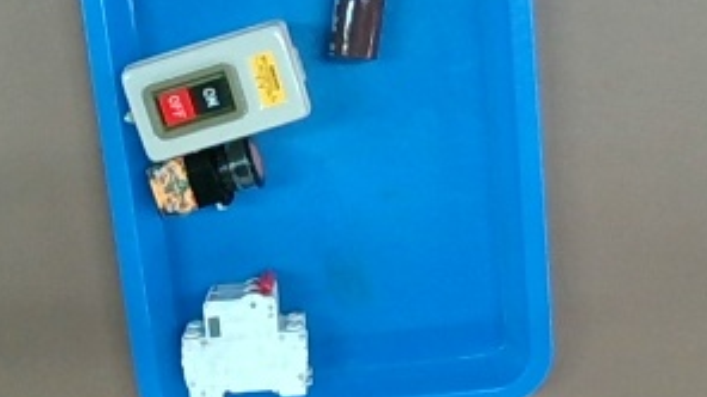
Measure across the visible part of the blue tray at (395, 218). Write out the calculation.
Physical size ≈ 26.2 cm
Opposite edges: (106, 175), (538, 131)
Apparent size = √((538 - 106)² + (175 - 131)²) = 434 px
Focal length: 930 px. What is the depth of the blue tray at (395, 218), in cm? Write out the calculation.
Depth = focal length × physical size / apparent size = 930 × 26.2 / 434 = 56.1 cm
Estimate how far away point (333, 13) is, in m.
0.57
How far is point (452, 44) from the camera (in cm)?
57.5
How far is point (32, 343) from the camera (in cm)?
61.5
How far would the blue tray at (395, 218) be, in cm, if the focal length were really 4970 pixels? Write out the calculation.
Depth = focal length × physical size / apparent size = 4970 × 26.2 / 434 = 300.0 cm
